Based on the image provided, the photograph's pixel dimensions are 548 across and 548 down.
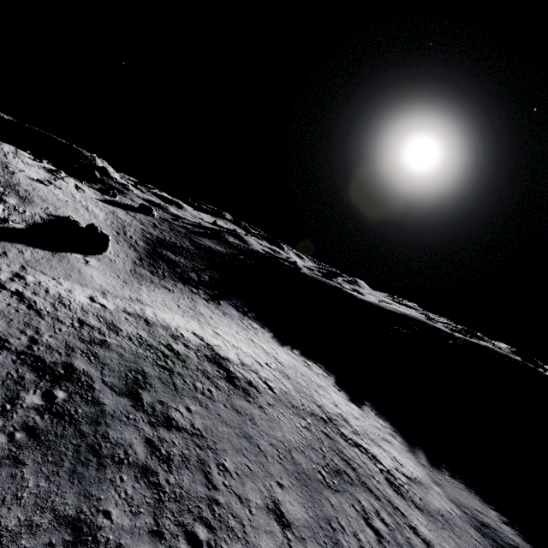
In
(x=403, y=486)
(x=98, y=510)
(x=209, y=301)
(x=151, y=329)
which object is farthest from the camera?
(x=209, y=301)

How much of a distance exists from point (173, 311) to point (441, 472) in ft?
81.3

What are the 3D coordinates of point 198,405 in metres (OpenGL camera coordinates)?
(-4.00, -6.94, -14.46)

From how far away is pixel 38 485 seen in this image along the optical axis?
837cm

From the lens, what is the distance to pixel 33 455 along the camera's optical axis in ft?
29.7

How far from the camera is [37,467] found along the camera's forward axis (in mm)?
8797

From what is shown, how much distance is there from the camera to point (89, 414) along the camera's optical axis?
443 inches

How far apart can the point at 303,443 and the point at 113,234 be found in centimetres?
3347

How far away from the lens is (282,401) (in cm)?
1852

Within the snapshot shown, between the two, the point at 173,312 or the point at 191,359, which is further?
the point at 173,312

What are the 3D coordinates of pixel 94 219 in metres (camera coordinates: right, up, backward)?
(-23.30, 7.06, -35.59)

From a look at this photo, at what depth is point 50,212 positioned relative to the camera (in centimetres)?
2955

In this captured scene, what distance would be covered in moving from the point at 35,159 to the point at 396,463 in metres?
55.7

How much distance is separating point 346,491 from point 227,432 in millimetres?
6624

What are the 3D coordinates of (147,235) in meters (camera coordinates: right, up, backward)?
(-19.47, 5.88, -42.25)

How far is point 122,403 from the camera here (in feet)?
40.8

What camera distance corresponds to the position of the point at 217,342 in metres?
23.0

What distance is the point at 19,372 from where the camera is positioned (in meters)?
11.7

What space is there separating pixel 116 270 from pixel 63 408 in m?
19.9

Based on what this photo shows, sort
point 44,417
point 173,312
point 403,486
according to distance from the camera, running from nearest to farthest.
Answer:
point 44,417
point 403,486
point 173,312

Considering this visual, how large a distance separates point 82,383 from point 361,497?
14658 mm

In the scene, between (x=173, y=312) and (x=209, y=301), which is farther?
(x=209, y=301)

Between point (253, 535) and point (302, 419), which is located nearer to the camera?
point (253, 535)
